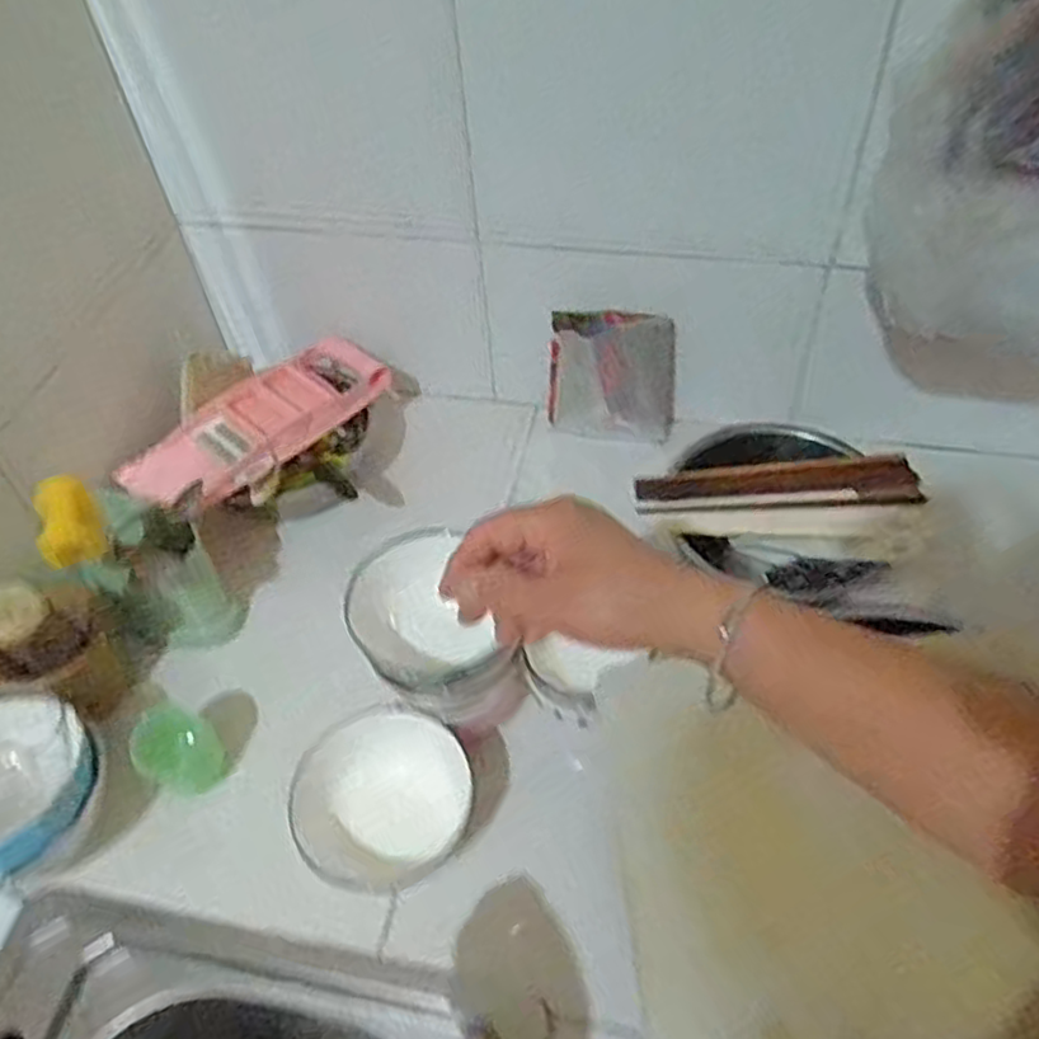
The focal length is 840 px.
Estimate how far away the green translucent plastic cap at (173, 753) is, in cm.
66.9
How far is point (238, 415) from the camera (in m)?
0.855
